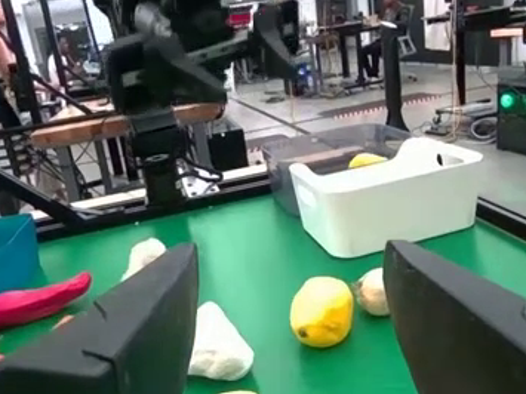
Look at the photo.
The gripper is, relative to the fruit at (322, 304) in this image, on the left.
The displacement taking the fruit at (322, 304) to the garlic bulb at (368, 288), expressed in the camera's left/right, up/down and forward/back, is 45 millimeters right, 6 millimeters up and 32 millimeters forward.
